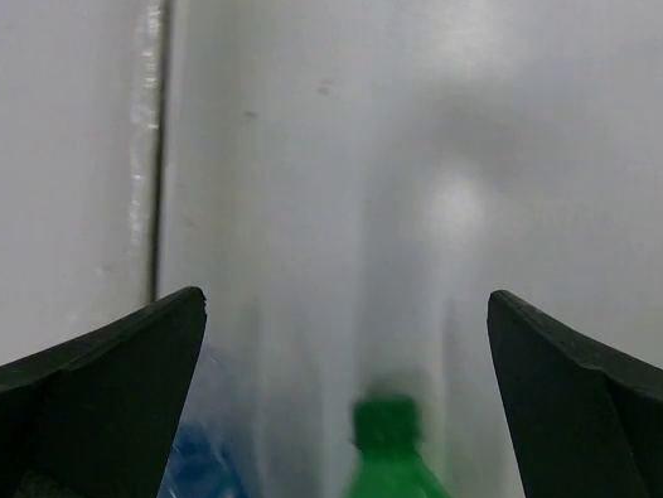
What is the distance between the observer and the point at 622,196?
21.5 cm

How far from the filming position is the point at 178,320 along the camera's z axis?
133mm

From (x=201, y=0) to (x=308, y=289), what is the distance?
156 millimetres

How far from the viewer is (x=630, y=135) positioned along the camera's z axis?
214 mm

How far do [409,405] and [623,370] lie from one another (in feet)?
0.498

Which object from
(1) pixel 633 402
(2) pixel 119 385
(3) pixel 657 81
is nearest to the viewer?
(1) pixel 633 402

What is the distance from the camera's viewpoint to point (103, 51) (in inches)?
10.15

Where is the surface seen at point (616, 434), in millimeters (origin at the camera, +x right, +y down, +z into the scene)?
(42, 28, 71)

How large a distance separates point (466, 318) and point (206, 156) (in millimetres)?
150

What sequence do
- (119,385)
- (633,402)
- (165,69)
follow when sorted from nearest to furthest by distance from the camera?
(633,402)
(119,385)
(165,69)

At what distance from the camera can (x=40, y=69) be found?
26.4cm

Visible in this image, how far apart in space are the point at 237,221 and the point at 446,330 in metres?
0.114

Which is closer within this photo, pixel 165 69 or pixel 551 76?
pixel 551 76

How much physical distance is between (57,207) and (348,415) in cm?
18.2

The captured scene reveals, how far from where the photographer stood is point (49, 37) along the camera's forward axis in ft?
0.864

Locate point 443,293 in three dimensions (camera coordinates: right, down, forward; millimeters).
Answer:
(52, 21, 230)

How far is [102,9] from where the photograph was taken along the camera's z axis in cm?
25.8

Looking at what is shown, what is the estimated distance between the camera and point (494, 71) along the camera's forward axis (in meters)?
0.226

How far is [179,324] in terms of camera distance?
13.4 cm

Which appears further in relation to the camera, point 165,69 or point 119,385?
point 165,69

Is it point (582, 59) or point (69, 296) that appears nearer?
point (582, 59)

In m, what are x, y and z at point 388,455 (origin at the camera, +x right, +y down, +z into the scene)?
(0.025, 0.088, 0.211)

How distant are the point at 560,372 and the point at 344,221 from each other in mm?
155
